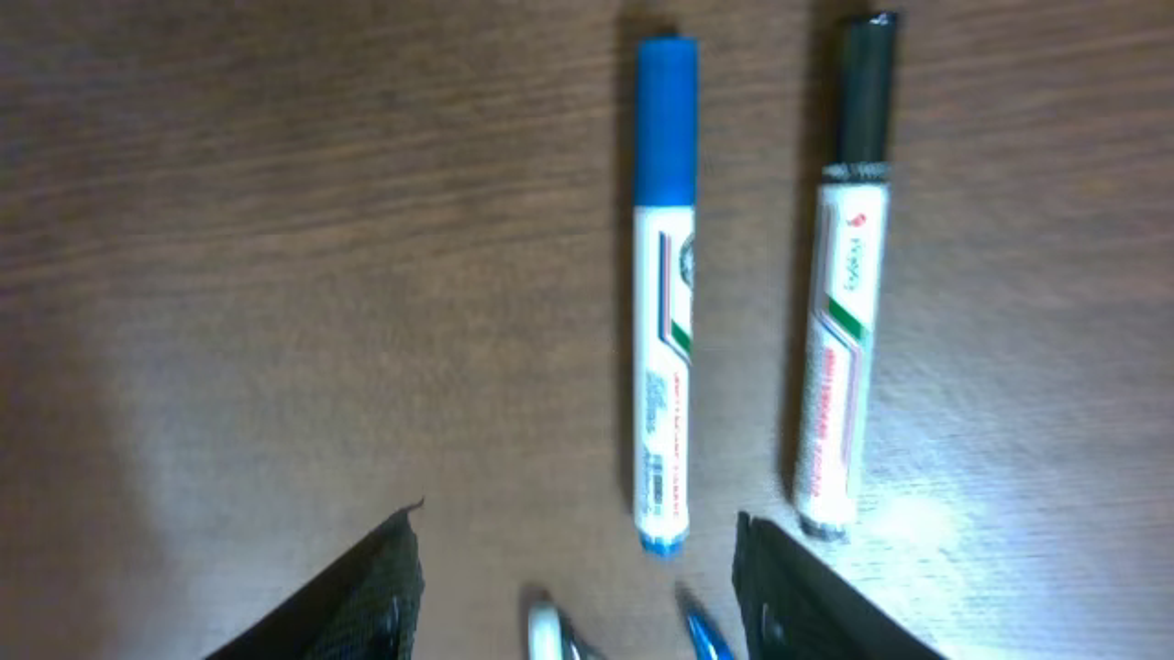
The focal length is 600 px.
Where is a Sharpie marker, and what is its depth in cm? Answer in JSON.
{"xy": [666, 57], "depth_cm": 13.8}
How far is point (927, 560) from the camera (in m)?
0.187
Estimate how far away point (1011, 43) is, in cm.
14.6
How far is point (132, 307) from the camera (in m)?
0.178
